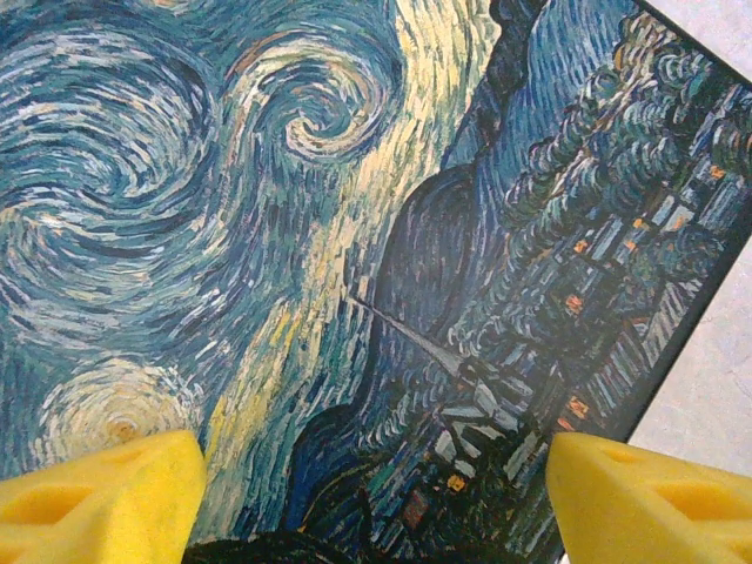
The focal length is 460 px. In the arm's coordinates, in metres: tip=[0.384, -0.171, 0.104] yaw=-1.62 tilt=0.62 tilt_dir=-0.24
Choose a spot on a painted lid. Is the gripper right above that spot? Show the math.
Painted lid: at (294, 235)
Going straight down, the gripper lands at: (366, 448)
Error right in the picture ≈ -0.017 m
Error up in the picture ≈ 0.046 m
Picture right, in the arm's axes = (cos(yaw), sin(yaw)) = (cos(-1.62), sin(-1.62)) = (-0.049, -0.999)
Picture up, in the arm's axes = (-sin(yaw), cos(yaw)) = (0.999, -0.049)
Move = error right * picture right + error up * picture up = -0.017 * (-0.049, -0.999) + 0.046 * (0.999, -0.049) = (0.047, 0.015) m
Target = tip + move = (0.384, -0.171) + (0.047, 0.015) = (0.431, -0.156) m
Distance to move = sqrt(0.047^2 + 0.015^2) = 0.049 m
Lined up (within 0.02 m)? 0.049 >= 0.02, so no
